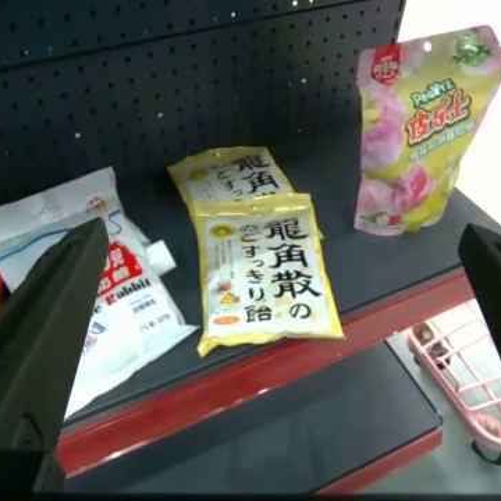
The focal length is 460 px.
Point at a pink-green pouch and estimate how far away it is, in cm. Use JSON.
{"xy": [419, 125], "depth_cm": 44.3}
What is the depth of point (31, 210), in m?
0.453
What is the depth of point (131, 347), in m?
0.402
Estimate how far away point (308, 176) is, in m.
0.587
